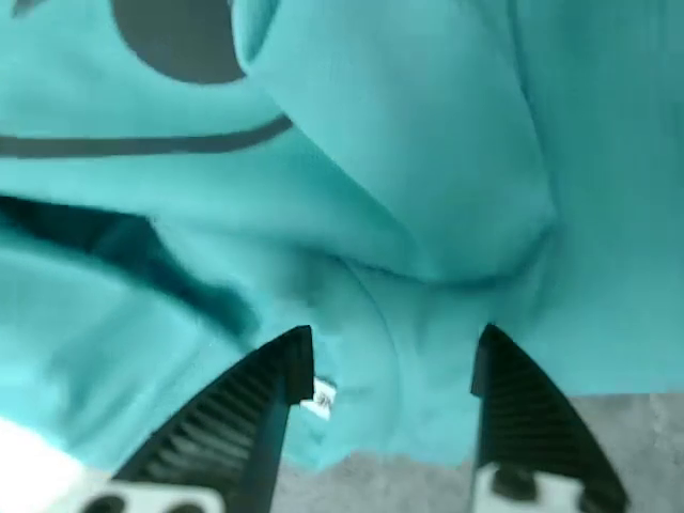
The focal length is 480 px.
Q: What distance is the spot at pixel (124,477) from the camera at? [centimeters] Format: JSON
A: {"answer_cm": 8}
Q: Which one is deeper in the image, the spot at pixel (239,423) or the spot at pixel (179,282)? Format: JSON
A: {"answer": "spot at pixel (179,282)"}
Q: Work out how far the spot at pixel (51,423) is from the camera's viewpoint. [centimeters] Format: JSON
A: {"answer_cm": 13}
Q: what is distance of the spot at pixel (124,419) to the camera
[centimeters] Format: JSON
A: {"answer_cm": 14}
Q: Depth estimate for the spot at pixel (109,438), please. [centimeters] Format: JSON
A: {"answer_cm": 14}
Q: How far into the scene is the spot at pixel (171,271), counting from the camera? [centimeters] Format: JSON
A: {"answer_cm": 14}
